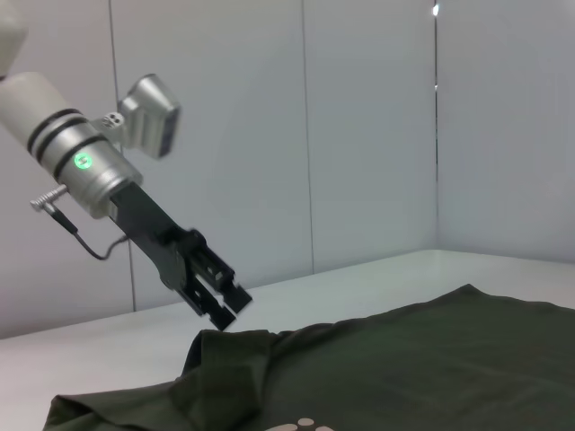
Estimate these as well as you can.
The distance of the surface at (310, 327) from the surface at (487, 388) is about 23.9 centimetres.
Depth-wise, of the surface at (421, 57) and the surface at (223, 365), the nearer is the surface at (223, 365).
From the look of it, the surface at (310, 327) is 69.0 centimetres from the camera.
For the surface at (331, 51) versus the surface at (487, 388), the deeper object is the surface at (331, 51).
Relative to the camera, the surface at (547, 203) sits at a depth of 110.7 centimetres.
The distance between the lens and the surface at (344, 328) is 71.1 centimetres.
The real-world distance between the surface at (421, 57) and the surface at (344, 328) is approximately 80.4 centimetres.
